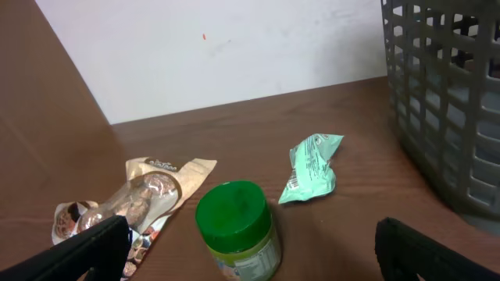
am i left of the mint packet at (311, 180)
Yep.
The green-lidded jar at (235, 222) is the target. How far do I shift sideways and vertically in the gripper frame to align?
1.3cm left, 8.3cm down.
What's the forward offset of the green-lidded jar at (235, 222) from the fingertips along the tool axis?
Approx. 9.0cm.
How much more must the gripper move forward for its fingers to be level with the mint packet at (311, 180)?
Approx. 17.2cm.
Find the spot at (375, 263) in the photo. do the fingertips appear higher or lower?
Higher.
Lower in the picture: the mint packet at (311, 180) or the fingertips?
The fingertips.
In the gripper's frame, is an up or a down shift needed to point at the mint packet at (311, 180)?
Down.
